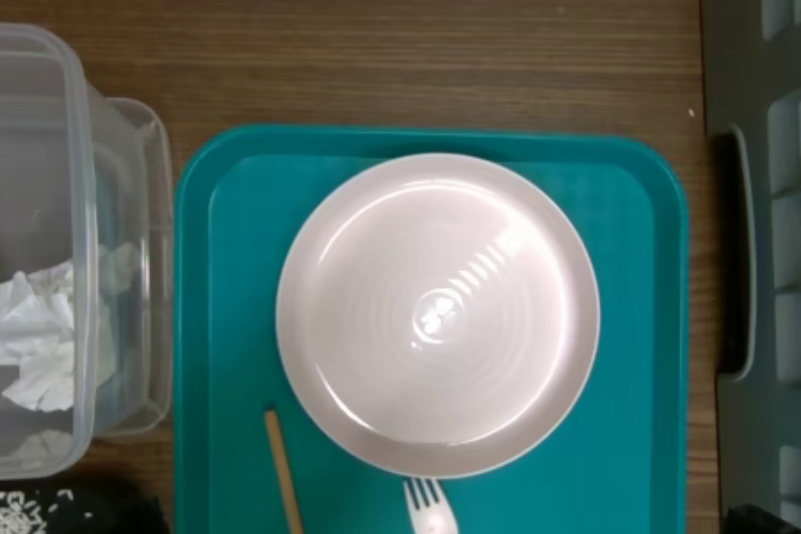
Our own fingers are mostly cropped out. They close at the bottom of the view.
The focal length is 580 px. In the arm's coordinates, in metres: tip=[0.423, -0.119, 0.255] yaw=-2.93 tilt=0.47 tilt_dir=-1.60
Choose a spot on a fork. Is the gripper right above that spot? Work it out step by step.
Fork: at (429, 508)
Where the gripper would land: (391, 378)
Error right in the image ≈ 0.024 m
Error up in the image ≈ -0.078 m
Image right, in the arm's axes = (cos(yaw), sin(yaw)) = (cos(-2.93), sin(-2.93)) = (-0.978, -0.210)
Image up, in the arm's axes = (-sin(yaw), cos(yaw)) = (0.210, -0.978)
Move = error right × image right + error up × image up = 0.024 × (-0.978, -0.210) + (-0.078) × (0.210, -0.978) = (-0.040, 0.071) m
Target = tip + move = (0.423, -0.119) + (-0.040, 0.071) = (0.383, -0.048) m
Distance to move = √((-0.040)² + 0.071²) = 0.081 m
Lined up (within 0.02 m)? 0.081 ≥ 0.02, so no
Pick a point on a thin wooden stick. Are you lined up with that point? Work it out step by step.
Thin wooden stick: at (271, 412)
Where the gripper would land: (391, 378)
Error right in the image ≈ -0.070 m
Error up in the image ≈ -0.020 m
Image right, in the arm's axes = (cos(yaw), sin(yaw)) = (cos(-2.93), sin(-2.93)) = (-0.978, -0.210)
Image up, in the arm's axes = (-sin(yaw), cos(yaw)) = (0.210, -0.978)
Move = error right × image right + error up × image up = -0.070 × (-0.978, -0.210) + (-0.020) × (0.210, -0.978) = (0.064, 0.034) m
Target = tip + move = (0.423, -0.119) + (0.064, 0.034) = (0.487, -0.085) m
Distance to move = √(0.064² + 0.034²) = 0.072 m
Lined up (within 0.02 m)? 0.072 ≥ 0.02, so no
